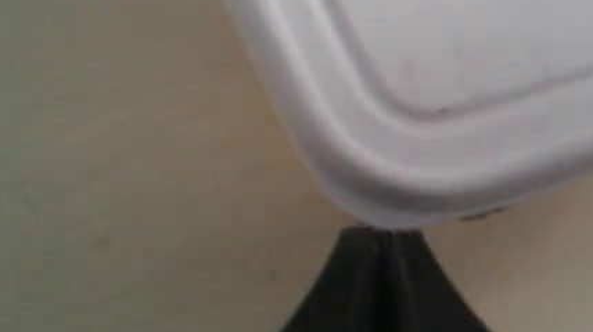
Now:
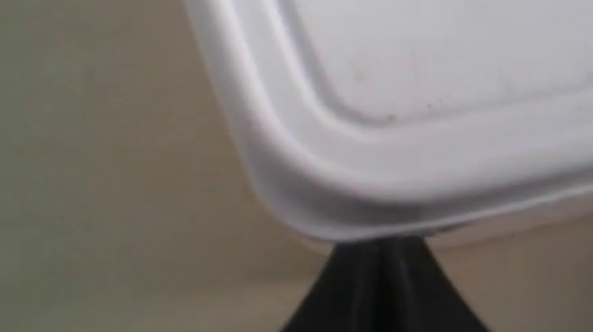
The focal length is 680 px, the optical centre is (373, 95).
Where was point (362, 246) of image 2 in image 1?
on the gripper
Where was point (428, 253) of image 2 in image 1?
on the gripper
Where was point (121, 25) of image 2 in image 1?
out of view
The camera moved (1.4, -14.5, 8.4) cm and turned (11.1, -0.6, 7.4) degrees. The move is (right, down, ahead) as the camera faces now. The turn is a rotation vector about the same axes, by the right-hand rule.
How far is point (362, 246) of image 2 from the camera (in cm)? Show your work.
In image 1: it moves with the camera, so can't triangulate
Depth by eye ≈ 10.5 cm
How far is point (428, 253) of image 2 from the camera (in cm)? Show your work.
In image 1: it moves with the camera, so can't triangulate
Depth by eye ≈ 10.3 cm
